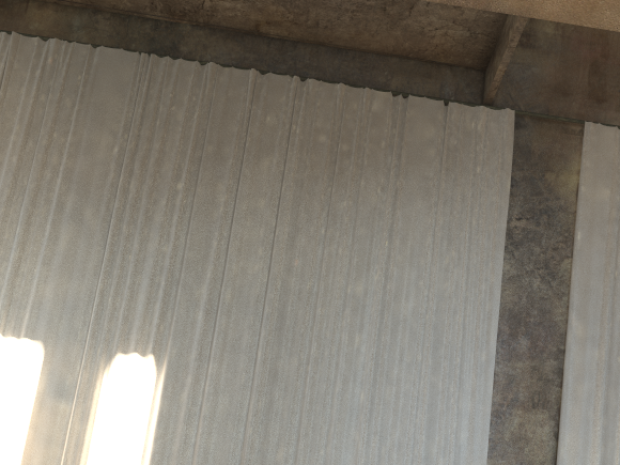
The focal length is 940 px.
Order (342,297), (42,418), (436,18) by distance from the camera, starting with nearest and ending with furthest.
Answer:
(42,418)
(342,297)
(436,18)

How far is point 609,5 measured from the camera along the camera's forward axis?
4.20 metres

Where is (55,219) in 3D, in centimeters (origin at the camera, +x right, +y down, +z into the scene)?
(-327, -15, 1236)

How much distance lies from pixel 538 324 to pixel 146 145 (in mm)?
5672

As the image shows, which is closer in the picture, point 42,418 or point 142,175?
point 42,418

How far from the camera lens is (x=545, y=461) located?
11.5 m

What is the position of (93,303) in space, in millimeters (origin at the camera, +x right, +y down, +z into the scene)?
(-2733, 890, 11956)

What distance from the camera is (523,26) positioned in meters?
12.1

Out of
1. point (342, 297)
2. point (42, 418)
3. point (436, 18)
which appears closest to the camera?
point (42, 418)

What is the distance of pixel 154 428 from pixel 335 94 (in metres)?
5.22

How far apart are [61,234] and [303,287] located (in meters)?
3.16

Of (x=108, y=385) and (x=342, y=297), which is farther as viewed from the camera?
(x=342, y=297)

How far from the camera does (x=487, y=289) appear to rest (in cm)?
1232

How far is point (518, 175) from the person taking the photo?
13.2m

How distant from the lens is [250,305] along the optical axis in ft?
39.4

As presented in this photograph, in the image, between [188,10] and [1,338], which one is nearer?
[1,338]

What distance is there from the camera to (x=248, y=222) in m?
12.5

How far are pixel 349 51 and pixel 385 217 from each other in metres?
2.67

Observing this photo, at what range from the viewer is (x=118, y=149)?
1284cm

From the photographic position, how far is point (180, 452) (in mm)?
11123

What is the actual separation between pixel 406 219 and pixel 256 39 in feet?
11.3

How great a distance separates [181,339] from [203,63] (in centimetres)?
401

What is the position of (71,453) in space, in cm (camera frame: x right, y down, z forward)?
(-288, 264, 1108)
